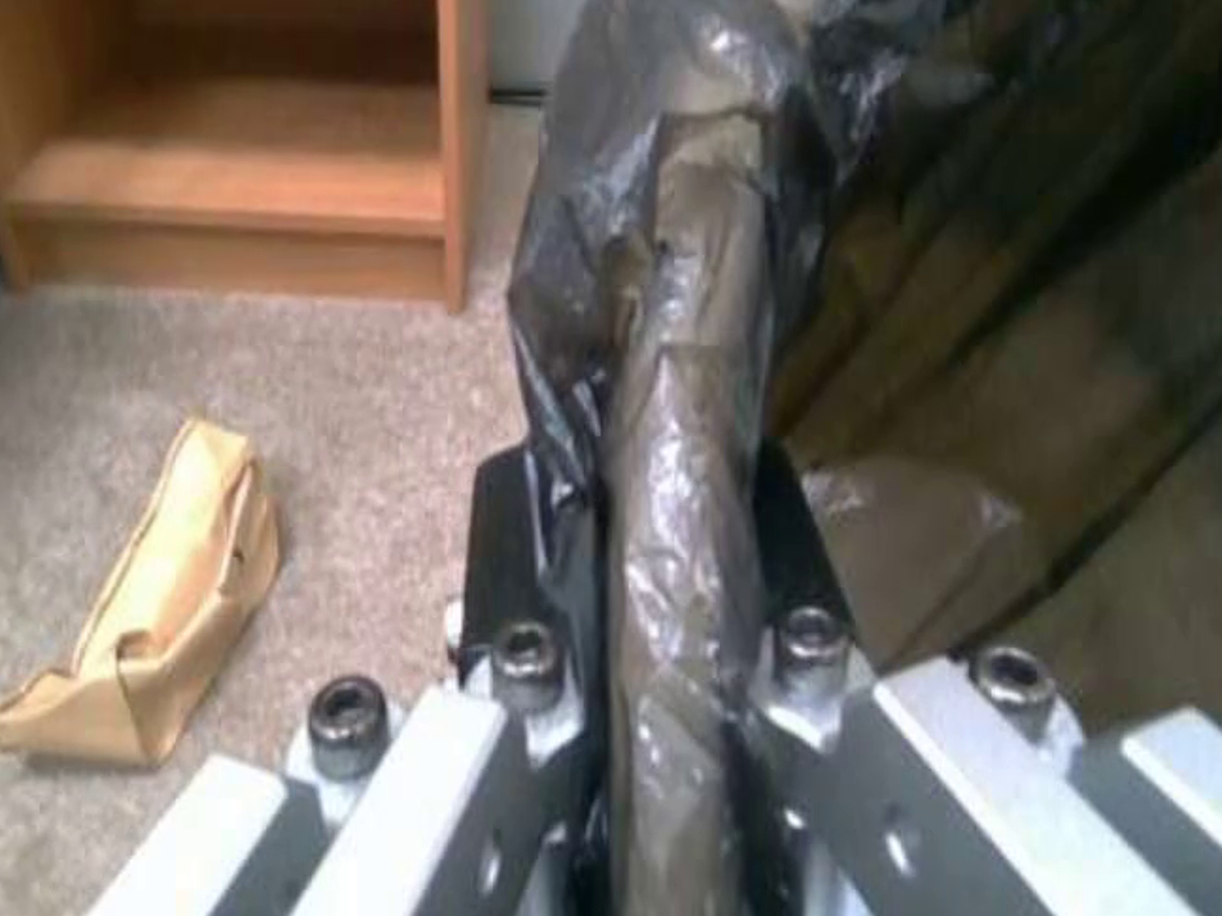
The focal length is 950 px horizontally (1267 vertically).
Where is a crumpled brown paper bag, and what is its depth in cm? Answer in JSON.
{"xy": [153, 599], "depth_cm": 52.4}
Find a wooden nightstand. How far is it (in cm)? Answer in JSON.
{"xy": [199, 89], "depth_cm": 88.6}
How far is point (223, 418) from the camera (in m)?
0.698
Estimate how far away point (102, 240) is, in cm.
78.4
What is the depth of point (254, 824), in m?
0.084
